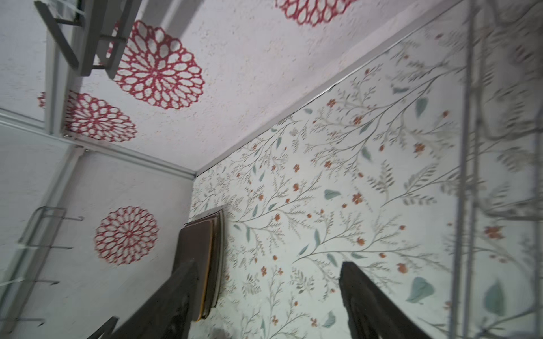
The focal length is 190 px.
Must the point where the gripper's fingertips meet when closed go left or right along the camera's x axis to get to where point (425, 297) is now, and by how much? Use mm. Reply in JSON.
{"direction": "right", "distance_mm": 181}

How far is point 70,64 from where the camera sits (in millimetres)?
271

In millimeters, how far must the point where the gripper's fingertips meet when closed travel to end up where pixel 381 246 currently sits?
236

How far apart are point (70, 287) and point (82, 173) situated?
0.966 feet

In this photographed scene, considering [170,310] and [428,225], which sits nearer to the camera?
[170,310]

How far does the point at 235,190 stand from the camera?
549 mm

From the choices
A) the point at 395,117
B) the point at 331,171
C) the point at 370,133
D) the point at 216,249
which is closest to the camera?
the point at 395,117

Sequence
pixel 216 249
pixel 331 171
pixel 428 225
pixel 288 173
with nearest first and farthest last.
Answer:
pixel 428 225 → pixel 331 171 → pixel 288 173 → pixel 216 249

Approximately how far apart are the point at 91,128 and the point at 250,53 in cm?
53.1

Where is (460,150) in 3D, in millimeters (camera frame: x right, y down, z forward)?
(237, -18, 235)

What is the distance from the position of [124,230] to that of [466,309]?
79.7 cm

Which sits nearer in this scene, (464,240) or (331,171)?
(464,240)

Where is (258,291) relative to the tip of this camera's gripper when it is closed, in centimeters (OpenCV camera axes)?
(-2.3, 19.2, 29.5)

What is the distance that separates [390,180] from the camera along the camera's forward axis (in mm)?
279

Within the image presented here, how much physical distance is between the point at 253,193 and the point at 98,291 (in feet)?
1.67

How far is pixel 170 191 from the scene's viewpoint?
761 millimetres

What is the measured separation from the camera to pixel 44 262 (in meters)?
0.48

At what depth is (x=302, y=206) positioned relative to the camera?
0.37 metres

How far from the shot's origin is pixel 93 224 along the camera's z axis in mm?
566

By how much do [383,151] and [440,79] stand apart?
0.12 metres

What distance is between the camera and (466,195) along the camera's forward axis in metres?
0.22

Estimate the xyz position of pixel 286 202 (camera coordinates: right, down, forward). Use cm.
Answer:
(3.5, 7.4, 40.5)

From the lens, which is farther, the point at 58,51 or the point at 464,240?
the point at 58,51

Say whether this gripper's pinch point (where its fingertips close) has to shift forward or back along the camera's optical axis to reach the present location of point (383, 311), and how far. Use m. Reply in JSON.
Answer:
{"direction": "back", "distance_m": 0.032}

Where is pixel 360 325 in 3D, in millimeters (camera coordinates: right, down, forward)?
(38, 62, 78)

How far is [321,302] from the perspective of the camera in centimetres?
29.7

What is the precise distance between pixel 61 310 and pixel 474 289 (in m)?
0.81
